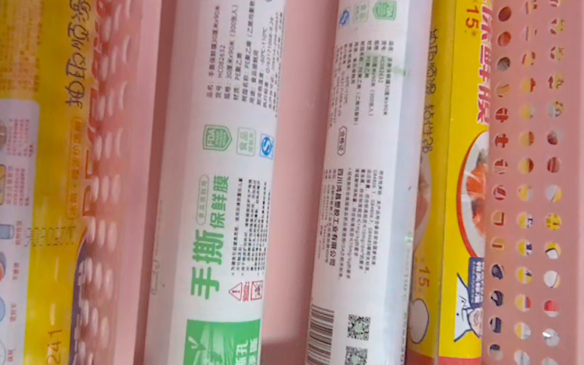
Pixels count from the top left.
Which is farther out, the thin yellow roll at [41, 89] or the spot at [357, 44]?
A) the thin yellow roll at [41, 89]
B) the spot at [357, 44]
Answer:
B)
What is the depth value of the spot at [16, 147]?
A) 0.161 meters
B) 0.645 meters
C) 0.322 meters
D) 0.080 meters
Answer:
A)
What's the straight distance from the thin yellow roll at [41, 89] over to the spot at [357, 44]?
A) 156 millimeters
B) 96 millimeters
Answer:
A)
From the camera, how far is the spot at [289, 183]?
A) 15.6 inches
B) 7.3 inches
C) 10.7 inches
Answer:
C)
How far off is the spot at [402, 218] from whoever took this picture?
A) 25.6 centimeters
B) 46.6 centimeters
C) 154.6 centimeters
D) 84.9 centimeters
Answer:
A)
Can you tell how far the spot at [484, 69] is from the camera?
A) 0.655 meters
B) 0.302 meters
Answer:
B)
